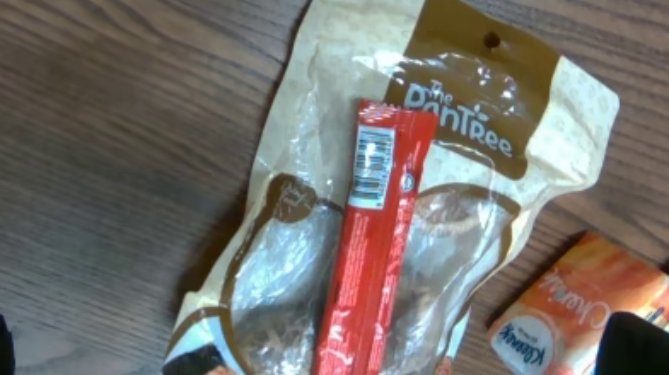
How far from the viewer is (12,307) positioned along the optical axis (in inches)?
9.65

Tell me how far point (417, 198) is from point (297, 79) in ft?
0.234

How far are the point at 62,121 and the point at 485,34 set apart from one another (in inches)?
7.32

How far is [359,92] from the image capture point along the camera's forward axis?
227 mm

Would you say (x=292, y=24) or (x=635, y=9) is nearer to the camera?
(x=292, y=24)

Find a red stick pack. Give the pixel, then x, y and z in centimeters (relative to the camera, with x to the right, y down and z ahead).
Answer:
(371,265), at (1.5, 3.2, 23.3)

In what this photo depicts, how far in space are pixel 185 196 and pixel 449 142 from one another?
118 mm

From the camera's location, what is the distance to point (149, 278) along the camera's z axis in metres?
0.254

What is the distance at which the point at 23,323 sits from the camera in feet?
0.814

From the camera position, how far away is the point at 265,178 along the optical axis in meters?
0.245

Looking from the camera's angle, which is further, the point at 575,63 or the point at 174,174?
the point at 575,63

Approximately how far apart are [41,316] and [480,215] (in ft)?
0.665

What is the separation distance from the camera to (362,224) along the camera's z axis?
0.228 metres

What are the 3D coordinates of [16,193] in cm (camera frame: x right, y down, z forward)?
(-13.8, 0.3, 23.1)

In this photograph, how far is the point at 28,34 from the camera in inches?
8.42

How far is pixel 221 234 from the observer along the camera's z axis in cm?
25.4

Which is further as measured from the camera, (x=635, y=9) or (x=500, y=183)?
(x=635, y=9)

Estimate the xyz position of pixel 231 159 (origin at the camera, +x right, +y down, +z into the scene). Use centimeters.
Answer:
(-4.6, -1.3, 24.5)

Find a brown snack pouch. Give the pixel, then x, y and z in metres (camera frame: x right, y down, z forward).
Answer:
(432, 181), at (0.041, -0.003, 0.237)
